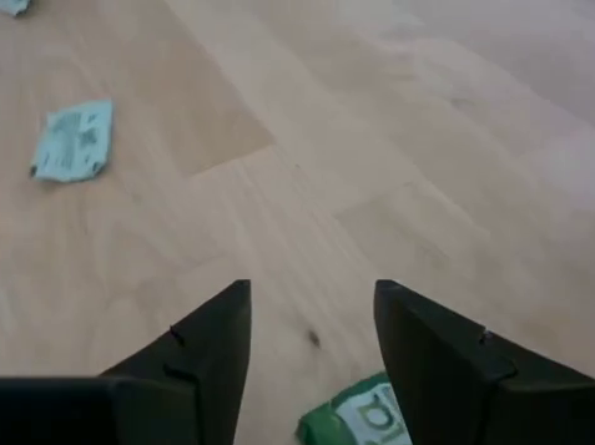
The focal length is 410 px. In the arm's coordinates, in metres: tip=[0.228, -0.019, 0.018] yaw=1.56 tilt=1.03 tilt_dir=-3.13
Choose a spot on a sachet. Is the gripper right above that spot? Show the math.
Sachet: at (361, 419)
Spot straight below the gripper: (307, 349)
Gap right in the picture ~ 0.015 m
Gap up in the picture ~ -0.024 m
Picture right, in the arm's axes = (cos(yaw), sin(yaw)) = (cos(1.56), sin(1.56)) = (0.011, 1.000)
Picture up, in the arm's axes = (-sin(yaw), cos(yaw)) = (-1.000, 0.011)
Move = gap right * picture right + gap up * picture up = 0.015 * (0.011, 1.000) + (-0.024) * (-1.000, 0.011) = (0.024, 0.015) m
Goal = tip + move = (0.228, -0.019) + (0.024, 0.015) = (0.252, -0.004) m
Length of the move = sqrt(0.024**2 + 0.015**2) = 0.028 m
Lined up (within 0.02 m)? 0.028 >= 0.02, so no
